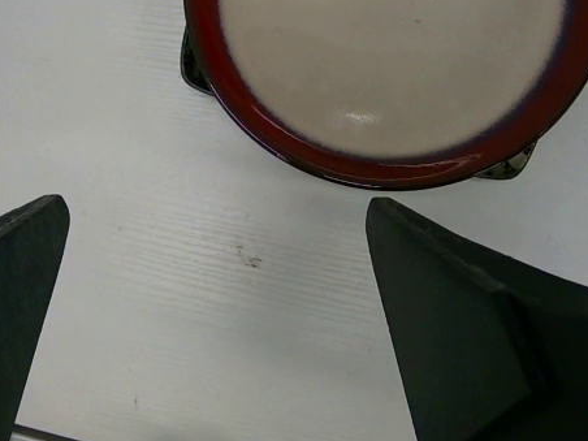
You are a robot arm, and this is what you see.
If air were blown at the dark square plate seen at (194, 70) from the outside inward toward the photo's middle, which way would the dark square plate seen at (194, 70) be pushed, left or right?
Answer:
right
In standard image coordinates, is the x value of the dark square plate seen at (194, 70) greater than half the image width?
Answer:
no
